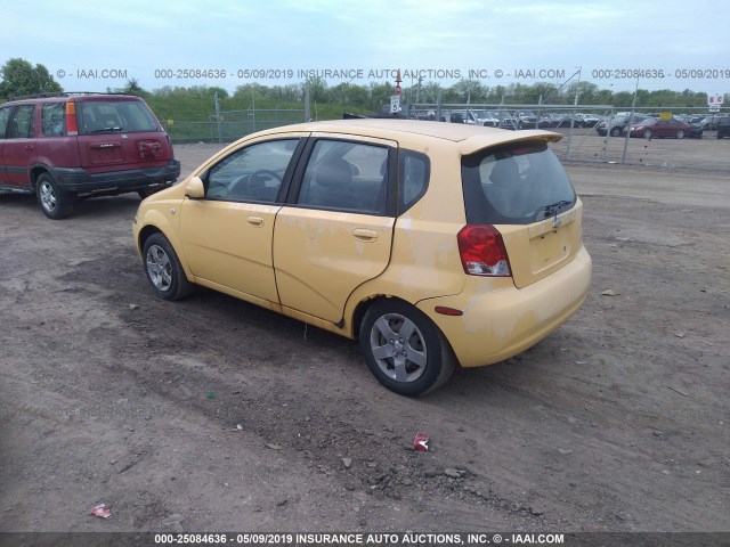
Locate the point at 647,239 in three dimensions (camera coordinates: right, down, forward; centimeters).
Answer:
(382, -46, 774)

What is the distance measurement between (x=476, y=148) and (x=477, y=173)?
15cm

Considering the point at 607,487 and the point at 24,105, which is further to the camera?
the point at 24,105

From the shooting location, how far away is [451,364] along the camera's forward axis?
3590 mm

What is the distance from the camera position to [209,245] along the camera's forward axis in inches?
188

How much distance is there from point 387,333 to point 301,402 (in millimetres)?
720

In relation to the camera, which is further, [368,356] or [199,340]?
[199,340]

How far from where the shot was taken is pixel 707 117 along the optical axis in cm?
3728

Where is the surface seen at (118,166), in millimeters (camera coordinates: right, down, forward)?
(-3763, -1625, 8719)

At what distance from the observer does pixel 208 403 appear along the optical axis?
147 inches

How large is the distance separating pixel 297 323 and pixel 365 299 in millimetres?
1446

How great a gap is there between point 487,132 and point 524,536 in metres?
2.46

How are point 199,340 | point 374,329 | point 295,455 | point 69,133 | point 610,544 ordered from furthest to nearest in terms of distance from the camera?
point 69,133 > point 199,340 > point 374,329 > point 295,455 > point 610,544

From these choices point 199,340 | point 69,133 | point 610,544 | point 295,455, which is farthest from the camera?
point 69,133

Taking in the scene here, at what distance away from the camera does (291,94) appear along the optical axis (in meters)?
40.5

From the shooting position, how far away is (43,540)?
2.62 meters

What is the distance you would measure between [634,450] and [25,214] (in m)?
9.79

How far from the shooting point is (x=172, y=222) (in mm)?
5125

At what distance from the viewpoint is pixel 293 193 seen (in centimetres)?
416

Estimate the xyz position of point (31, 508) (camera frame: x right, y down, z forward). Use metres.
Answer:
(-1.63, 1.15, 2.80)

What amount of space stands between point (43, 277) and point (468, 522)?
542 centimetres

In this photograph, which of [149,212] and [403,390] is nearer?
[403,390]

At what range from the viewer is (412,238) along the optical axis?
11.4 feet
